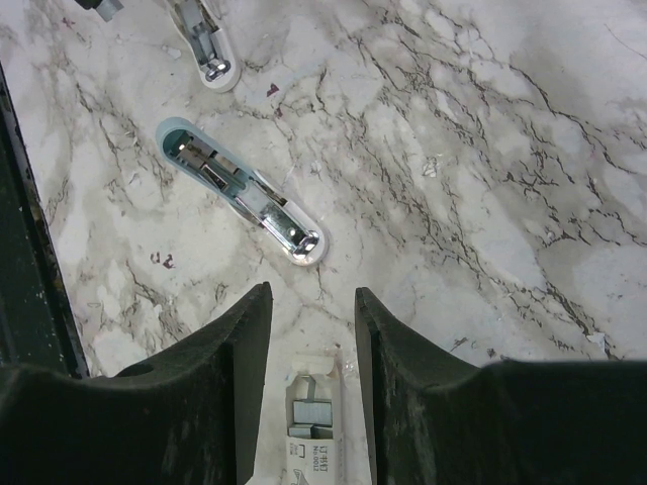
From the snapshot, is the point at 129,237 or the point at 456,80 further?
the point at 129,237

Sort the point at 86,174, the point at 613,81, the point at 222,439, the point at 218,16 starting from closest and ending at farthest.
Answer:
the point at 222,439 < the point at 613,81 < the point at 218,16 < the point at 86,174

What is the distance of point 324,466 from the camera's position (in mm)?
214

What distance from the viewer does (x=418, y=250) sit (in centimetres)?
22.7

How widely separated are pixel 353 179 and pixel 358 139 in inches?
0.96

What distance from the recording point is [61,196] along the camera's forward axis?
30.7cm

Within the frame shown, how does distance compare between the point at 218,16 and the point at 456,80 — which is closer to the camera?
the point at 456,80

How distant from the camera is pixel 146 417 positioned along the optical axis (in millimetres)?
49

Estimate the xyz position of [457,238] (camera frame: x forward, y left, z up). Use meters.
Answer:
(0.221, -0.073, 0.004)

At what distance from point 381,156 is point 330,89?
0.056 metres

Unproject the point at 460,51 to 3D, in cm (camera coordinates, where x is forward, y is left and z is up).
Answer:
(22.7, -7.7, 11.3)

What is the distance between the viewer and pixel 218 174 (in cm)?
22.4

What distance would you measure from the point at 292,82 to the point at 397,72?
6.8 cm

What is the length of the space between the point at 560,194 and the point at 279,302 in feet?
0.559

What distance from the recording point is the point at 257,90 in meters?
0.264

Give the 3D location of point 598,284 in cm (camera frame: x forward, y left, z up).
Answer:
(19.9, -13.8, -2.0)

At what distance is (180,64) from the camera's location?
0.283 metres

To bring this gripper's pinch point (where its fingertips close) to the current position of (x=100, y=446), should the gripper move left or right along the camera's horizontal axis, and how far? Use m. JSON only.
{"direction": "left", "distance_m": 0.021}

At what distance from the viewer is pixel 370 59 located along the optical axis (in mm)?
243

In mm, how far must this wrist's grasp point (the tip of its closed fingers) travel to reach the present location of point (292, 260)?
90

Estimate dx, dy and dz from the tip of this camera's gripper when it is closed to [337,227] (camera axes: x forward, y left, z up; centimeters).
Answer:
(9.2, -1.2, 3.0)

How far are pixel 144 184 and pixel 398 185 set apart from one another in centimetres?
18.2

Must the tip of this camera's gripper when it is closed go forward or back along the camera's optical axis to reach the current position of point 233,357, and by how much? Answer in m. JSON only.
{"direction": "back", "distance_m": 0.058}

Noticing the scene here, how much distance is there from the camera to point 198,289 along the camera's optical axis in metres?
0.266

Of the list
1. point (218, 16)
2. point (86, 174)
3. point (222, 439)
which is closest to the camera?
point (222, 439)

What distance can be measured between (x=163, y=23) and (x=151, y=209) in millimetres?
139
